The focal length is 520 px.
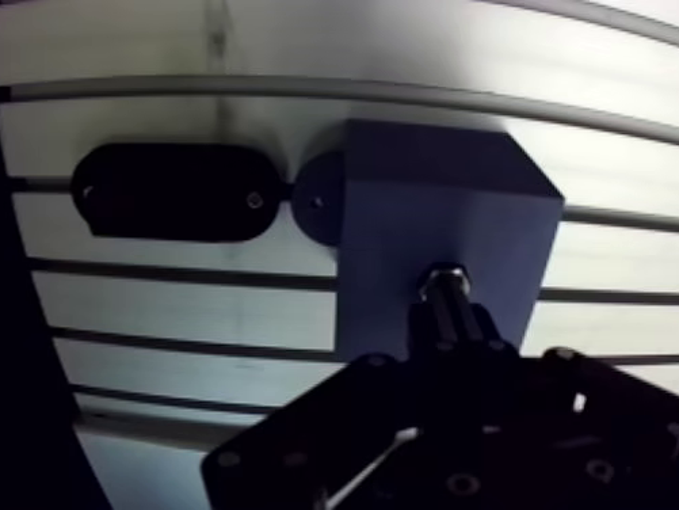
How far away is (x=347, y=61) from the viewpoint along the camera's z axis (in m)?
0.21

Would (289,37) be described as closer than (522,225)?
No

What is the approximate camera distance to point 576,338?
284 mm

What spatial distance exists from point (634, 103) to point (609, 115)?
0.01 m

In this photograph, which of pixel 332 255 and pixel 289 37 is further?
pixel 332 255

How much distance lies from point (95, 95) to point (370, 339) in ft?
0.55

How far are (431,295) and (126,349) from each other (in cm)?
20.6

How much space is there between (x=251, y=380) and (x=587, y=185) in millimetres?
217

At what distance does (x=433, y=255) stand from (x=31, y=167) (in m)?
0.20

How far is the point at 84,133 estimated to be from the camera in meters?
0.22

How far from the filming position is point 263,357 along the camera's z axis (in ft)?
0.97

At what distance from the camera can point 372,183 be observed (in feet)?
0.53

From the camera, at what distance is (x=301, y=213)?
0.767ft

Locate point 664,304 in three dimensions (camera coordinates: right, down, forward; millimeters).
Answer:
(200, 30, 274)

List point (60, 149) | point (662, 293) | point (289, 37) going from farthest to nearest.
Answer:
1. point (662, 293)
2. point (60, 149)
3. point (289, 37)

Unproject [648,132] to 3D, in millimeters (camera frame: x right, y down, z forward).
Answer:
(155, -62, 223)

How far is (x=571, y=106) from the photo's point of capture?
0.718ft

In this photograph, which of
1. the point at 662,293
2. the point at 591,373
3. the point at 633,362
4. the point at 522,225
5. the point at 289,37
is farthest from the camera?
the point at 633,362

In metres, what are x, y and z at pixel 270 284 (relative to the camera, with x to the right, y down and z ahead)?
(-0.036, 0.015, 0.269)

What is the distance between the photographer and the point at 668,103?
0.687 ft

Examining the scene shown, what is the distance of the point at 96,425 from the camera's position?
324mm

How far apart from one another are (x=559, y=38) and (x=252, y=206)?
0.16 meters

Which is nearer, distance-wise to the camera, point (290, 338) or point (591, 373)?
point (591, 373)
